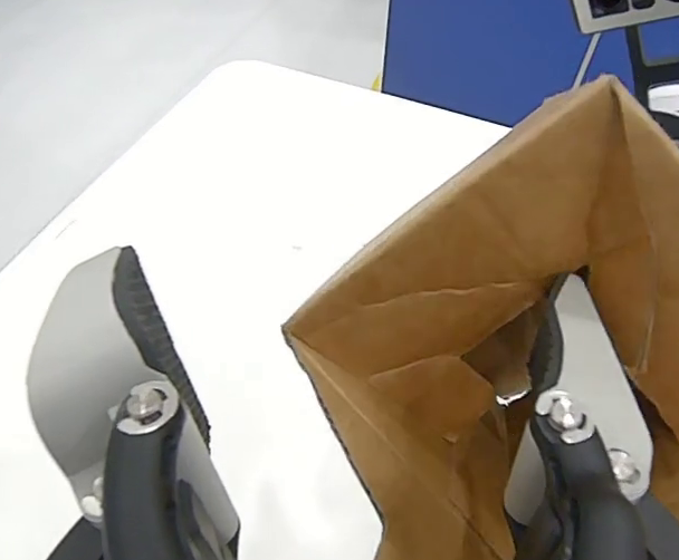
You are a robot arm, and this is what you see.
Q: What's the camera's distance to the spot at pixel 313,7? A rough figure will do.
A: ~232 cm
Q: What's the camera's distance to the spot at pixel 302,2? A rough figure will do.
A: ~234 cm
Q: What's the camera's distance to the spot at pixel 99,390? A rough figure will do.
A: ~8 cm
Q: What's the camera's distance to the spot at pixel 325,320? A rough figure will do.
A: ~13 cm
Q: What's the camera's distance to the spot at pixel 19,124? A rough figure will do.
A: ~172 cm
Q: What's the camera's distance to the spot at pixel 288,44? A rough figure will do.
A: ~210 cm
